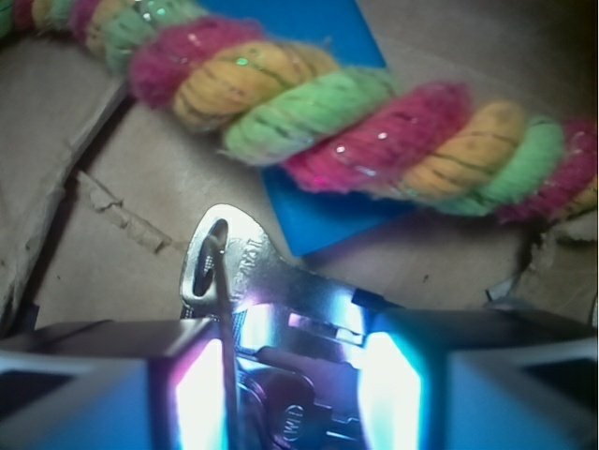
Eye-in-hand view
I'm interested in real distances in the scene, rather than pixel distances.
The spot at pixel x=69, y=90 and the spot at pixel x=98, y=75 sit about 0.9 centimetres from each other.
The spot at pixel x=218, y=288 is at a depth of 7.0 centimetres.
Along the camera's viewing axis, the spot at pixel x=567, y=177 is 4.3 centimetres out.
